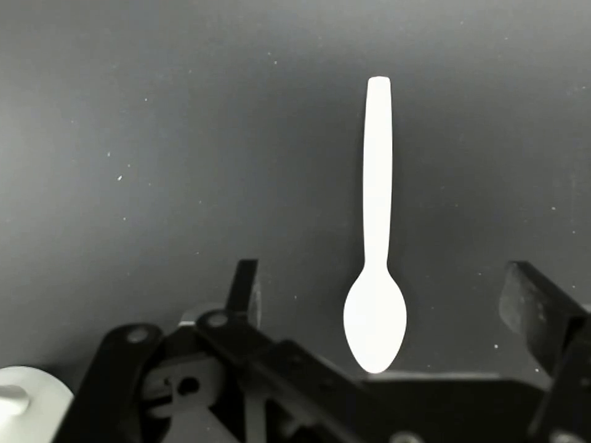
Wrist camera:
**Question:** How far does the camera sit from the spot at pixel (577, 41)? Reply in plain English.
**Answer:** In this image, the depth of the spot at pixel (577, 41) is roughly 7.9 inches.

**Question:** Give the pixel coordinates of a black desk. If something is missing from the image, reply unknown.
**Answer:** (211, 153)

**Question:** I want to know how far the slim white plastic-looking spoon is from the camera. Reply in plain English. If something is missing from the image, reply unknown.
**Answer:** From the lens, the slim white plastic-looking spoon is about 8.6 inches away.

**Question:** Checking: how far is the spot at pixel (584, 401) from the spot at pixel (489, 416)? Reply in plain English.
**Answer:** The spot at pixel (489, 416) lies at a distance from the spot at pixel (584, 401) of about 0.6 inches.

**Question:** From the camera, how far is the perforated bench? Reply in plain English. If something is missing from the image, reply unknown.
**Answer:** unknown

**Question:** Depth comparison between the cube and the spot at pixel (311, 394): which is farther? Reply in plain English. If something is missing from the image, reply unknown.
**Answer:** unknown

